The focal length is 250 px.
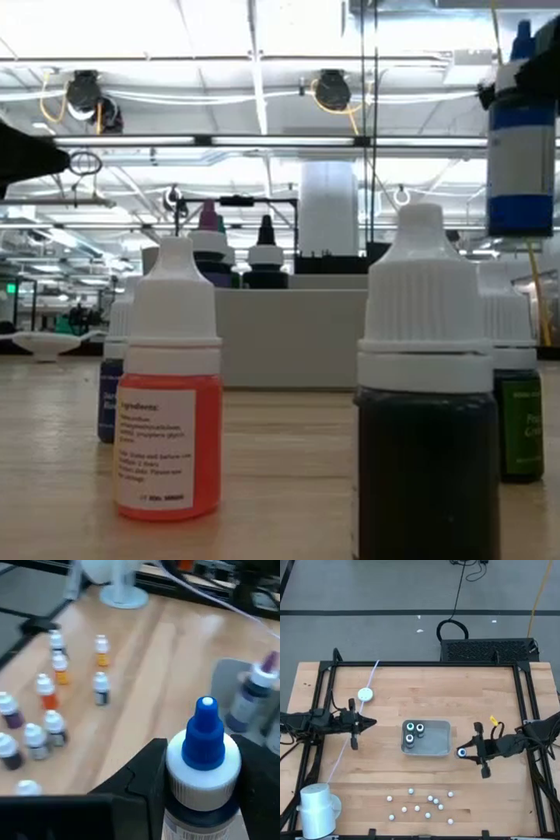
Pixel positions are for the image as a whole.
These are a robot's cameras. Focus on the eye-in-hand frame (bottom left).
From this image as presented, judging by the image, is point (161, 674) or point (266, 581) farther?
point (266, 581)

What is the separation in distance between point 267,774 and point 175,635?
0.443 m

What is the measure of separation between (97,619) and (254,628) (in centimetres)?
33.1

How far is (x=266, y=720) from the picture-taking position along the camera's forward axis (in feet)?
1.012

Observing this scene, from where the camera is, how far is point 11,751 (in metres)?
0.260

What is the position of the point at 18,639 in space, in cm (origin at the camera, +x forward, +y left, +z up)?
(43.9, 19.4, 9.9)

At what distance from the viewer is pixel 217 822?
0.084 metres

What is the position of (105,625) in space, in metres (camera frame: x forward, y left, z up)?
(0.489, 0.063, 0.140)

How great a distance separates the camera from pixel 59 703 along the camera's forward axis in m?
0.345

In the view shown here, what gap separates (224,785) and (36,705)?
12.07 inches

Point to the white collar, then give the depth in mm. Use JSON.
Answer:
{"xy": [203, 781], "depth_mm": 79}

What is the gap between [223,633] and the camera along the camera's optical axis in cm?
50.2

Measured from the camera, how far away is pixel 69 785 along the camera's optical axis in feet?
0.879

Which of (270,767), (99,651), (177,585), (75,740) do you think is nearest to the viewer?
(270,767)

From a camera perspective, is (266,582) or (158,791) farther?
(266,582)

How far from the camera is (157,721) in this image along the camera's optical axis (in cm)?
33.1

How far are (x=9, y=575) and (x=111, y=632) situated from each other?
250.9 cm

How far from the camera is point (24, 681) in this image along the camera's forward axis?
369 millimetres
